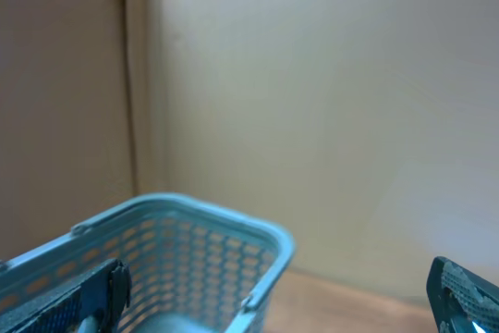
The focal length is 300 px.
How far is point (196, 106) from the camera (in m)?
0.765
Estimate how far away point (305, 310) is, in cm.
69.1
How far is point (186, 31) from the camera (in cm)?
71.3
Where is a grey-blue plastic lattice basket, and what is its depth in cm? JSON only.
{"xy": [205, 254], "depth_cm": 54.6}
